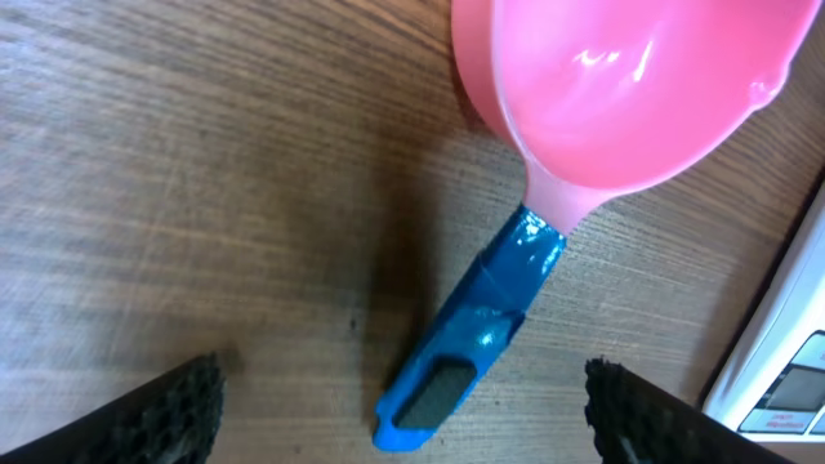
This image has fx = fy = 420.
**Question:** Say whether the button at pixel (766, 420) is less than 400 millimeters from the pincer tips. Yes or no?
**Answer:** Yes

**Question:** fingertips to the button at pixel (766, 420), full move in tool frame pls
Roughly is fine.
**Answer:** 16 centimeters right / 9 centimeters down / 6 centimeters forward

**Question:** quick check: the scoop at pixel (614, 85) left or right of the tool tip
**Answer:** Right

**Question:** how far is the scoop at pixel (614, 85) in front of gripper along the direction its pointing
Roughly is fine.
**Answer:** Roughly 4 centimeters

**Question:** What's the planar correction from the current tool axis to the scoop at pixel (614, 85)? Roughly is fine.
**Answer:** 5 centimeters right / 6 centimeters up

